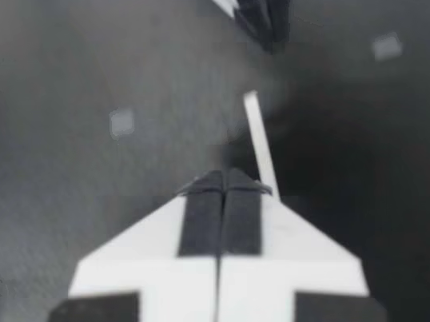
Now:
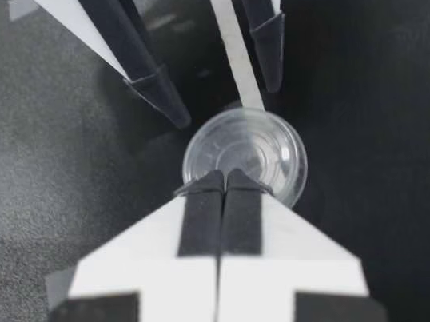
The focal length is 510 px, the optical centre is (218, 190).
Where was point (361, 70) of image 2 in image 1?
[348, 192]
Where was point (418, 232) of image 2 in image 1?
[376, 299]
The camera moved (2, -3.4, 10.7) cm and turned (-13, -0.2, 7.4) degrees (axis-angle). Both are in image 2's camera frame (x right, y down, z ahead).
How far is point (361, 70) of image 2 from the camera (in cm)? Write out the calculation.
In image 1: (348, 192)
Lens distortion: small
Without the rotation = (348, 192) rotated by (13, 0.2, -7.4) degrees = (345, 57)
Parallax in x = 345 − 361 = -16 px
Pixels from centre = 345 − 218 = 127 px
Depth = (focal length × move right − pixels from centre × move ahead) / parallax = (510 × 2 − 127 × 10.7) / (-16) = (1020 − 1358.9) / (-16) = -338.9 / (-16) = 21.2 cm
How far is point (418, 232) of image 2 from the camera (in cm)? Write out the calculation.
In image 1: (376, 299)
Lens distortion: small
Without the rotation = (376, 299) rotated by (13, 0.2, -7.4) degrees = (380, 161)
Parallax in y = 161 − 232 = -71 px
Pixels from centre = 161 − 190 = -29 px
Depth = (focal length × move down − pixels from centre × move ahead) / parallax = (510 × (-3.4) − (-29) × 10.7) / (-71) = (-1734 − (-310.3)) / (-71) = -1423.7 / (-71) = 20.1 cm
